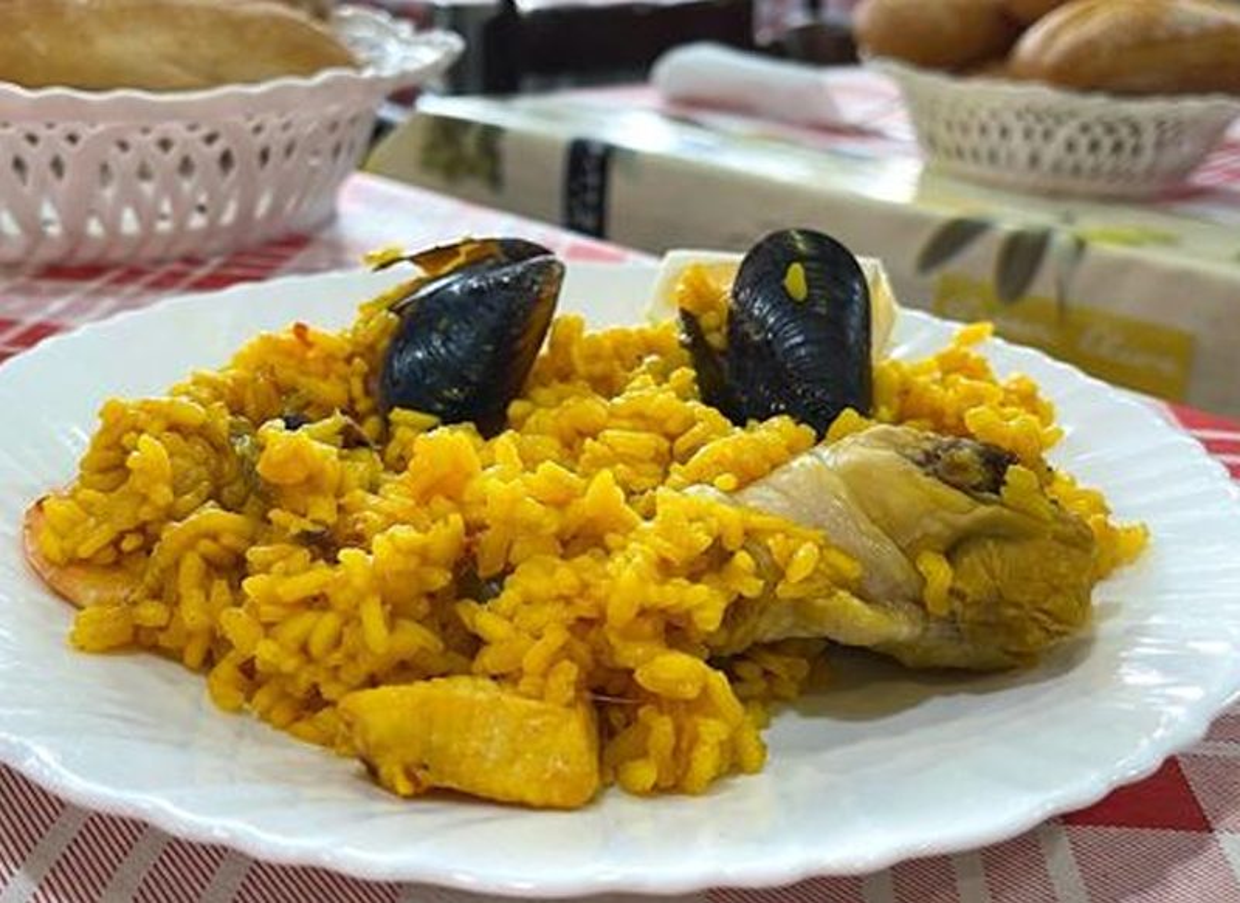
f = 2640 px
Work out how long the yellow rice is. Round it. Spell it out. Twenty-three centimetres.
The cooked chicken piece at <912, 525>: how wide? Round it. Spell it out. Five centimetres.
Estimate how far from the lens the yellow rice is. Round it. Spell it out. Fifty-two centimetres.
